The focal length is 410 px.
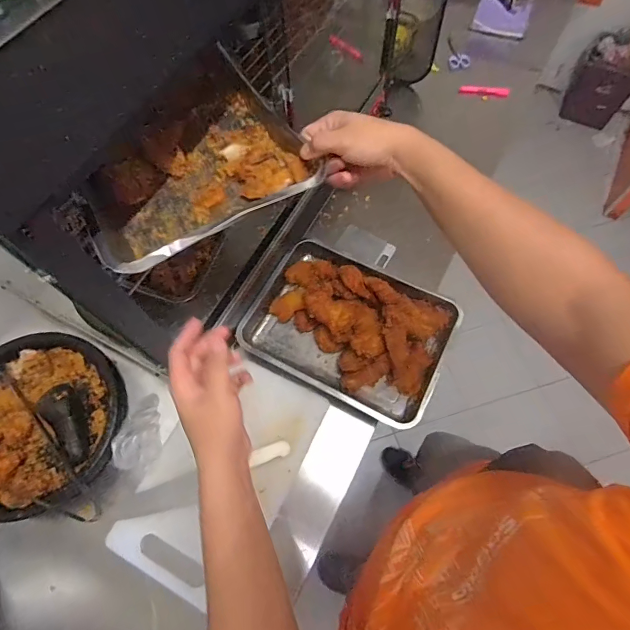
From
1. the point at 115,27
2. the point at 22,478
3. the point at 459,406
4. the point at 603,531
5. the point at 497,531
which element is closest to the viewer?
the point at 603,531

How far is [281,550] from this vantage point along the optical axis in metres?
0.695

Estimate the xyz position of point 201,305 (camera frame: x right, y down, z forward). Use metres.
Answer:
(-0.217, -0.018, 0.780)

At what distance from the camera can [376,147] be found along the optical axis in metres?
0.465

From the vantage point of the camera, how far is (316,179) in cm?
49.0

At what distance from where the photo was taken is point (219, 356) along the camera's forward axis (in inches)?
16.39

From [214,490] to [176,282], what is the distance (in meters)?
0.448

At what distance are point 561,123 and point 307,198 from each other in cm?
198.9

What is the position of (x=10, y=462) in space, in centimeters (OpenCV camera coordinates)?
(-53.3, 25.8, 71.2)

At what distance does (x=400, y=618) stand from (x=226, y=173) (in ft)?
1.694

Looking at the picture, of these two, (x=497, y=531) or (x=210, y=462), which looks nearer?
(x=497, y=531)

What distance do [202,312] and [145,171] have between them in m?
0.318

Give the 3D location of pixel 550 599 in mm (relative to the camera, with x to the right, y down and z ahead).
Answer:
(137, 165, 235)

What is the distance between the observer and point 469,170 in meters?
0.427

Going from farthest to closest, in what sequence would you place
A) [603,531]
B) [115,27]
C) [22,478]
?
[22,478]
[115,27]
[603,531]

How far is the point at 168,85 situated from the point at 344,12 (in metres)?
0.549

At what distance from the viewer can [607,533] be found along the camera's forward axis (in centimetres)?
24.5

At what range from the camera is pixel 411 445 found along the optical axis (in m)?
1.462

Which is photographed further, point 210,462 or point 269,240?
point 269,240

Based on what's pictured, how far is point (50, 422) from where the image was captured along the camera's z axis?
2.366 feet

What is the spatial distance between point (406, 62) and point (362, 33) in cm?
39.1

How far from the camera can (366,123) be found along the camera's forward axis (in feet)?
1.545
